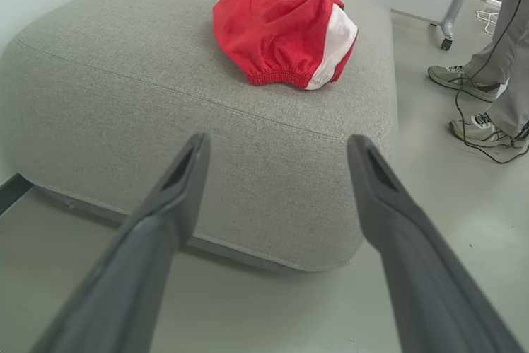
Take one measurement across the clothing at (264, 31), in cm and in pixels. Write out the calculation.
True span ~ 17.7 cm
Edge pixels: (213, 22), (353, 48)
Span in pixels = sqrt((353 - 213)**2 + (48 - 22)**2) = 142 px
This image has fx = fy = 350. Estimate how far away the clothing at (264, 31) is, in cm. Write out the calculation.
Depth = focal length * true span / span in pixels = 350 * 17.7 / 142 = 43.6 cm
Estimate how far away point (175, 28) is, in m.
0.466
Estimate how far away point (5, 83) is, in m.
0.425
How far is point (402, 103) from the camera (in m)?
1.183
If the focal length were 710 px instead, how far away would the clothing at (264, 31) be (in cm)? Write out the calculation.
Depth = focal length * true span / span in pixels = 710 * 17.7 / 142 = 88.5 cm
